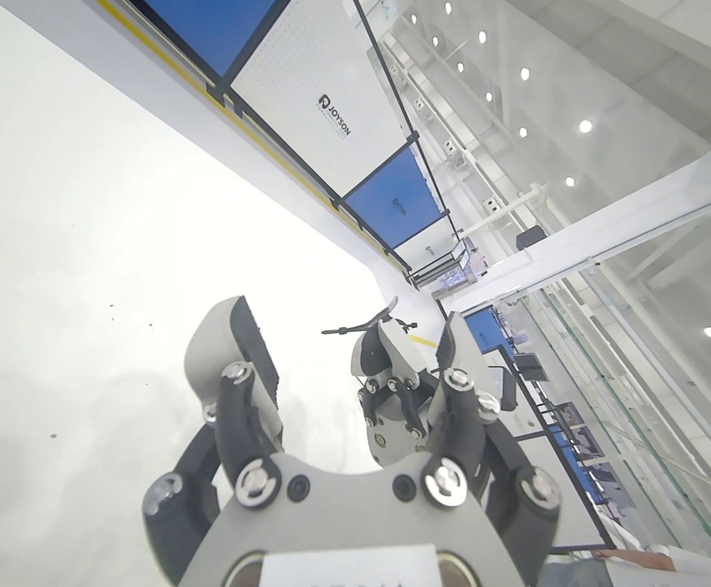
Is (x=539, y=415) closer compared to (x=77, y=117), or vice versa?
(x=77, y=117)

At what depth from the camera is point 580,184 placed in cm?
351.4

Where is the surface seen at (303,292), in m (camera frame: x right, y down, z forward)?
(-0.083, -0.032, 0.438)

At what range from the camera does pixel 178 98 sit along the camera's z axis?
4.720ft

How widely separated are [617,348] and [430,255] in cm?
327.5

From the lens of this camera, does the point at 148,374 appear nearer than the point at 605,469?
Yes

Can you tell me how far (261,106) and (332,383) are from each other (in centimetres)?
220.1

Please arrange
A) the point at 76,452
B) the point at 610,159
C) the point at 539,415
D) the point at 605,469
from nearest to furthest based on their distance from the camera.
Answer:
the point at 76,452 → the point at 539,415 → the point at 610,159 → the point at 605,469

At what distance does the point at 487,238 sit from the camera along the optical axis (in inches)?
174.82

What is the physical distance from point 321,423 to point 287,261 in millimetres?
267

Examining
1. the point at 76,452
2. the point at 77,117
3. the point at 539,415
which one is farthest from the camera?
the point at 539,415

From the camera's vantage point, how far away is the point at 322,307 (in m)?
0.47

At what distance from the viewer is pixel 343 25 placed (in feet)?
4.95

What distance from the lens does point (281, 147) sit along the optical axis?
202.4 cm

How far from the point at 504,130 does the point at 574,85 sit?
1.48 m

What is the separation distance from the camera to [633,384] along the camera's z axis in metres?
3.53

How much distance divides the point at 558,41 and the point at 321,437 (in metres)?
4.91

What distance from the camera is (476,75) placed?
4.27 meters

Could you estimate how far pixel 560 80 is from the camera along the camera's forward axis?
303.3cm

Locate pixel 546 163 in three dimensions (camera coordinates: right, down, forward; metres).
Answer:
(3.085, -2.340, 3.903)

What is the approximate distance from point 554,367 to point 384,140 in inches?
173.16

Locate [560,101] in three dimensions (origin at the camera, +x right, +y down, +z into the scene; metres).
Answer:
(2.761, -2.773, 3.178)
